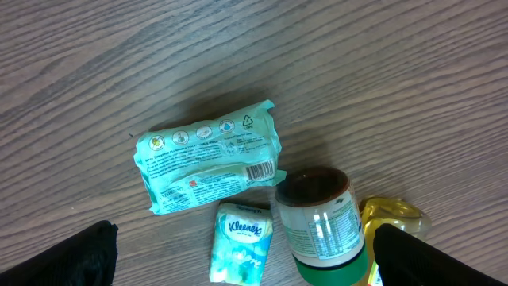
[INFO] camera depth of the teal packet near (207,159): 8.5 inches
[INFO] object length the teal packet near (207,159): 4.7 inches
